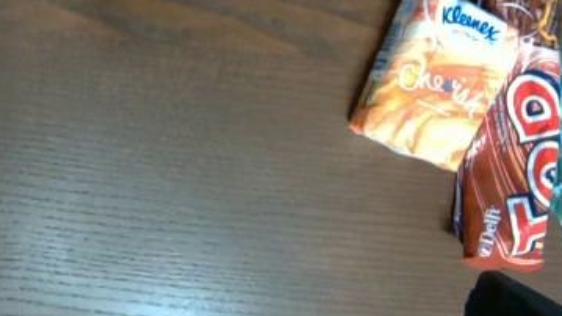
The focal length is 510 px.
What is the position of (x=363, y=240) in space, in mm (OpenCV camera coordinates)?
(42, 43, 277)

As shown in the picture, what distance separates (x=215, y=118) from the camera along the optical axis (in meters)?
0.244

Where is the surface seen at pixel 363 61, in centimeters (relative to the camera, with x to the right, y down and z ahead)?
(4.1, -4.8, 25.7)

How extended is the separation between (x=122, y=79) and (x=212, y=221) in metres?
0.082

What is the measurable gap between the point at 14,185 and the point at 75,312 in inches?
2.75

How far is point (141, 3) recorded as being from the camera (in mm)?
225

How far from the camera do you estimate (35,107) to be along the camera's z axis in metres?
0.222

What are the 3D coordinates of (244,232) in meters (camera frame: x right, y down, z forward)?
(-0.019, 0.037, 0.260)

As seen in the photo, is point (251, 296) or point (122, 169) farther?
point (251, 296)

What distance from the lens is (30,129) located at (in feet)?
0.734

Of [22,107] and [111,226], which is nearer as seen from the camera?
[22,107]

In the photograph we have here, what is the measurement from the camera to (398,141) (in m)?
0.241

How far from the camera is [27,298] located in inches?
9.41

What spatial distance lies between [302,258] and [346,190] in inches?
1.66

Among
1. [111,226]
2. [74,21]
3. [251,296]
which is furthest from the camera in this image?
[251,296]

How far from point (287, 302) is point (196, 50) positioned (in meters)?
0.138

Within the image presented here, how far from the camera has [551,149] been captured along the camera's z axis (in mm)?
253

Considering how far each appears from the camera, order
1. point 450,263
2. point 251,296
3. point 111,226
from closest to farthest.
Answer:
point 111,226, point 251,296, point 450,263

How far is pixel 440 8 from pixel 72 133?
0.176 m

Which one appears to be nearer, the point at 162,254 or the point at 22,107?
the point at 22,107

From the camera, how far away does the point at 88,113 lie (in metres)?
0.229

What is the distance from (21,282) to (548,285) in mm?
286

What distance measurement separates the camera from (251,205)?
25.8cm
